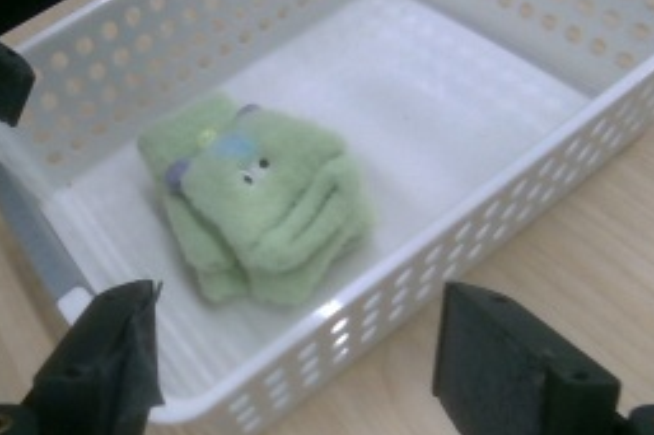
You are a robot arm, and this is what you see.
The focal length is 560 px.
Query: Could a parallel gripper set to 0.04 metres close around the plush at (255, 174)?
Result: No
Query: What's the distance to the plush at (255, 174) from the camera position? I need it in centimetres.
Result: It's 24.4 centimetres away.
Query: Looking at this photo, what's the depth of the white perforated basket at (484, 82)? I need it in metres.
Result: I'd estimate 0.308 metres.
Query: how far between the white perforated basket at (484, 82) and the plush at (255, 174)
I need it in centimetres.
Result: Best guess: 15.8 centimetres.
